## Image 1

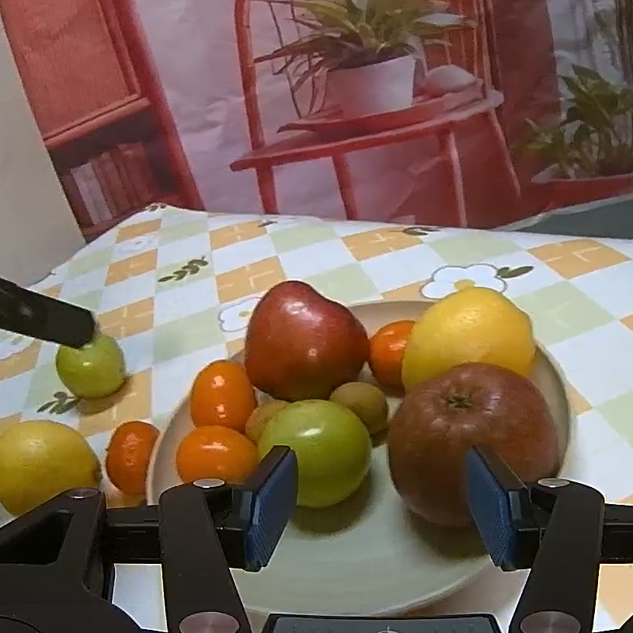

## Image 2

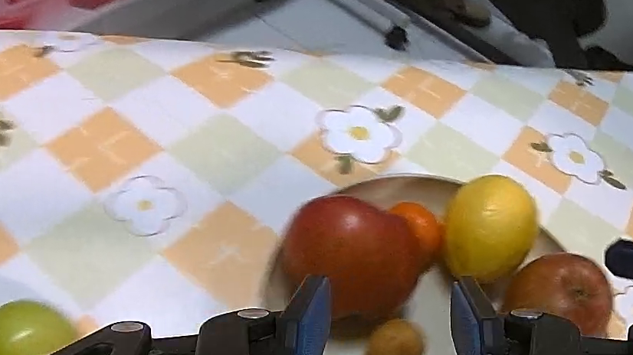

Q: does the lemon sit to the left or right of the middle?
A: right
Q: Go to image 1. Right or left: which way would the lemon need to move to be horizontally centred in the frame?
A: right
